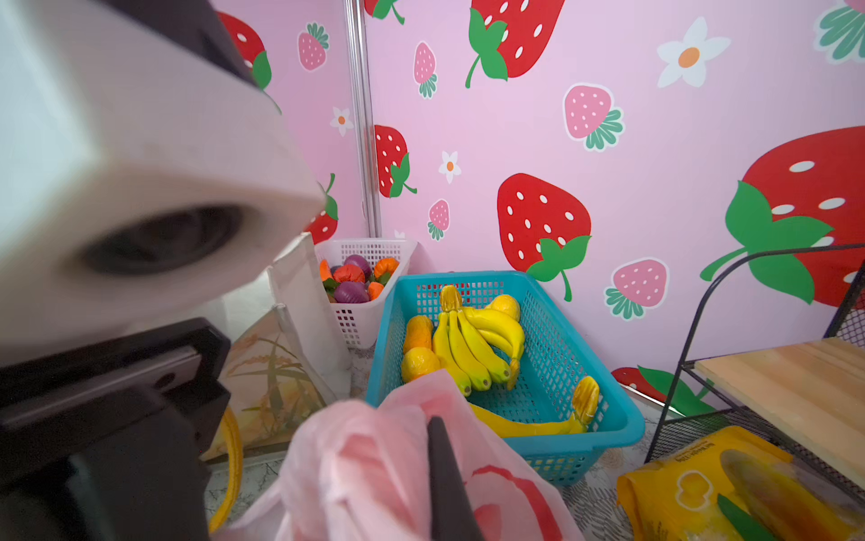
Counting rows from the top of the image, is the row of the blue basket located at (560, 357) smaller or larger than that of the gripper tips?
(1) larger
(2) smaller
(2)
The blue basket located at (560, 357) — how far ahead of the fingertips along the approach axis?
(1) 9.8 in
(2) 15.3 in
(1)
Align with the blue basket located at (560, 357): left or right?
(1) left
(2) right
(2)
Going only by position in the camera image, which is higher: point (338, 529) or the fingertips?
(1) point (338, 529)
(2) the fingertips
(2)
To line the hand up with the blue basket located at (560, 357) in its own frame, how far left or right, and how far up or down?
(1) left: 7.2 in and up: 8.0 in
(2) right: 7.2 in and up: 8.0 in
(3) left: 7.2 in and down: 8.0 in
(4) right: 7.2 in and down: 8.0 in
(4)
